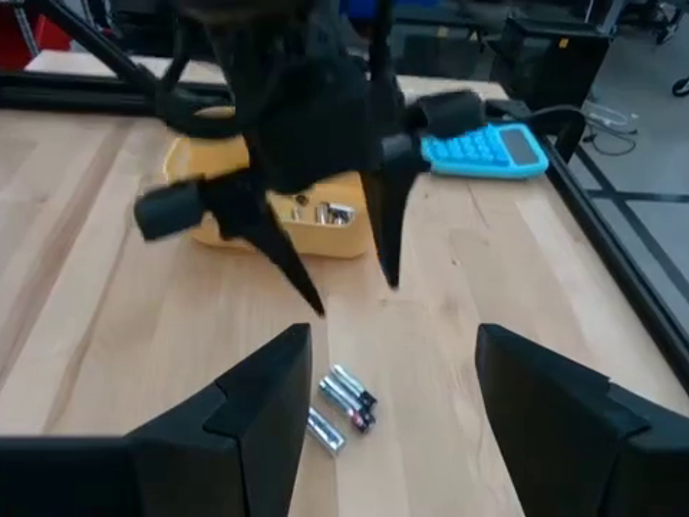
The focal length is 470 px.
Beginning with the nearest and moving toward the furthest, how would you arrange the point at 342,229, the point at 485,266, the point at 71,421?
the point at 71,421 → the point at 342,229 → the point at 485,266

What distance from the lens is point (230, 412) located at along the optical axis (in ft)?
0.211

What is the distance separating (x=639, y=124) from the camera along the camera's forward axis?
2.862 meters

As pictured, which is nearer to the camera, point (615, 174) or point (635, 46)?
point (615, 174)

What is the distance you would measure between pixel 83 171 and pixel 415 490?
1.581ft

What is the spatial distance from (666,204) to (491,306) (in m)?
2.325

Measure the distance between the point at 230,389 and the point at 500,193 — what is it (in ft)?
1.825

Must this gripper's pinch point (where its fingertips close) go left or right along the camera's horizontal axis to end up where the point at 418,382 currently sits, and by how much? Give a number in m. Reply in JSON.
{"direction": "right", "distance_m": 0.047}

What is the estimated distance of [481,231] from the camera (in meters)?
0.515

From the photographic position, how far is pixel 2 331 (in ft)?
1.215

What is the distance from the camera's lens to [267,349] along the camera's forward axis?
0.291 feet

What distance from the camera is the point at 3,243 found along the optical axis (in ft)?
1.443

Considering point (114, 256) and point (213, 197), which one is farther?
point (114, 256)

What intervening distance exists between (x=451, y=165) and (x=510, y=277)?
7.02 inches

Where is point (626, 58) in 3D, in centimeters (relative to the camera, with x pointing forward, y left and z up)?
(371.9, -229.4, 162.9)

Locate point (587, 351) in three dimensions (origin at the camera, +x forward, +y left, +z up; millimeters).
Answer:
(408, -217, -83)

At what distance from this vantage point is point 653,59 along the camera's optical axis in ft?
12.265

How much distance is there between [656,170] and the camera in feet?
8.108

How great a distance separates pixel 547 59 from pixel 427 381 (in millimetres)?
2453

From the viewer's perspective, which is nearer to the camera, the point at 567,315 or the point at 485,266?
the point at 567,315

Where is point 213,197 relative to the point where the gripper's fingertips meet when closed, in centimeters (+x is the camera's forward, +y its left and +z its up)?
(12.3, 7.8, 5.0)

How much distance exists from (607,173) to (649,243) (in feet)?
1.817

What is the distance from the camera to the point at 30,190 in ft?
1.638

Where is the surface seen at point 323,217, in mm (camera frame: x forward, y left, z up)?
(492, 22, 43)

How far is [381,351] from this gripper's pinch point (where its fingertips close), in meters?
0.288

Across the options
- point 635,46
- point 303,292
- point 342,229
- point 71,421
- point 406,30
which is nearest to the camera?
point 303,292

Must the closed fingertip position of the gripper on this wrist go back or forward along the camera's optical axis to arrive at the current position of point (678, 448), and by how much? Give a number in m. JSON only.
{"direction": "back", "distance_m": 0.060}
